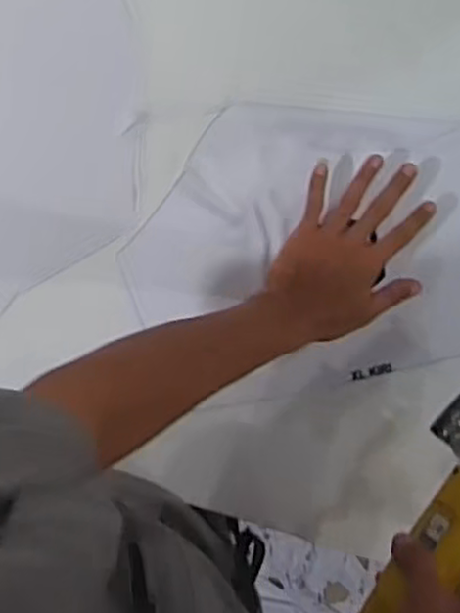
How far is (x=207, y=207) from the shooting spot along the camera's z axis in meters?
0.666

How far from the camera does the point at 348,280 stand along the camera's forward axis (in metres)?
0.638

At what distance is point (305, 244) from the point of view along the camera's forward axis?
0.627 metres

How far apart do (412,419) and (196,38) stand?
42.6 centimetres

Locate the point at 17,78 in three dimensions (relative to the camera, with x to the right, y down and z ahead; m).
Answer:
(-0.207, -0.221, 0.625)

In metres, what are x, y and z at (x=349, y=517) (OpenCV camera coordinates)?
(0.114, 0.201, 0.716)

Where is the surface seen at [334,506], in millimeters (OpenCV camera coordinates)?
(99, 191, 714)

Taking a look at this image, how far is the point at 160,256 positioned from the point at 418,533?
32.7cm

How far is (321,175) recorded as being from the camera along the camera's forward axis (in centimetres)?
63.3

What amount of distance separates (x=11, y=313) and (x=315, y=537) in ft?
1.222

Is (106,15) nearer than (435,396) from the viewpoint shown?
Yes

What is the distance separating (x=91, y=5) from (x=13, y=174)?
0.181 metres

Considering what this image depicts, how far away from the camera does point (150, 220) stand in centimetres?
66.0

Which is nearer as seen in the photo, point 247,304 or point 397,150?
point 247,304

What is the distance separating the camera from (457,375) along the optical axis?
2.315ft

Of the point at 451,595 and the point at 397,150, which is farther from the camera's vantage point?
the point at 397,150

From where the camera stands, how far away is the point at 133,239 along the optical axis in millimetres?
661

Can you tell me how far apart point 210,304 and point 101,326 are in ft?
0.358

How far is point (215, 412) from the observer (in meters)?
0.694

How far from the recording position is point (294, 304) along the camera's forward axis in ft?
2.030

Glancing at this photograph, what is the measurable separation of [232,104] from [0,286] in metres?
0.288
